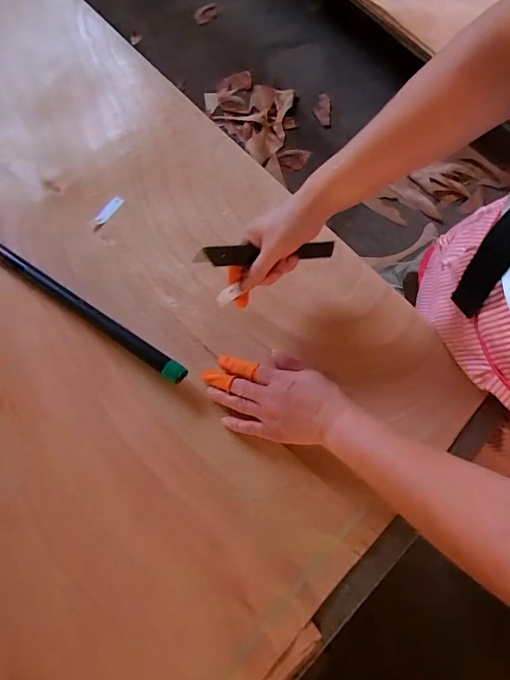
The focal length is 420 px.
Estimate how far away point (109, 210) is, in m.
0.555
